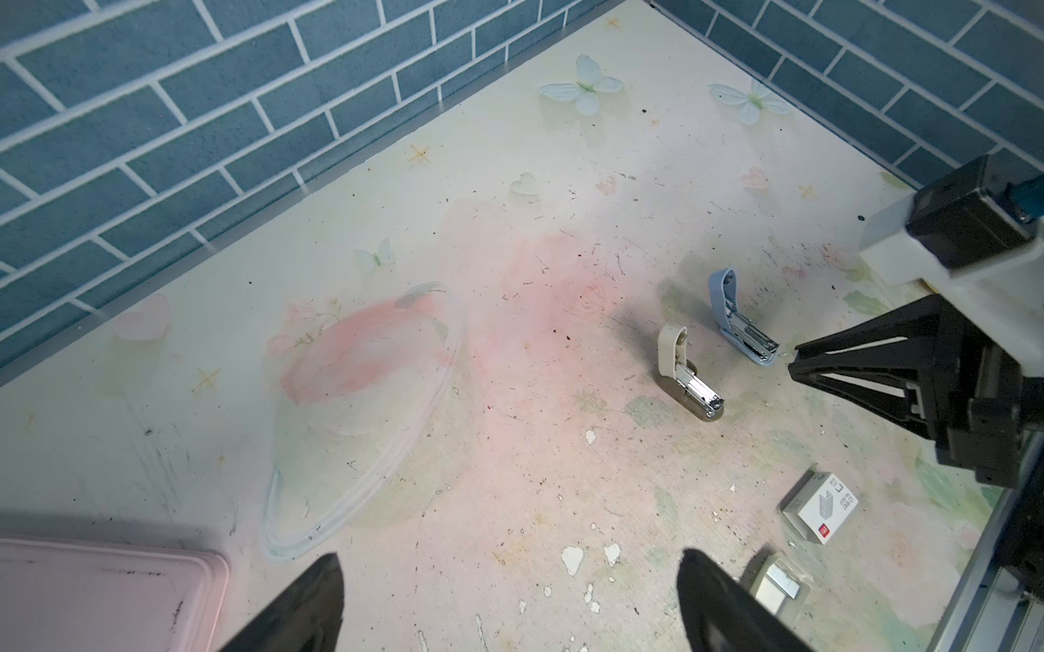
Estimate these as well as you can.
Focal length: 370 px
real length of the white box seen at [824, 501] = 0.059 metres.
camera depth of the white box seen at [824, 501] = 0.325 metres.
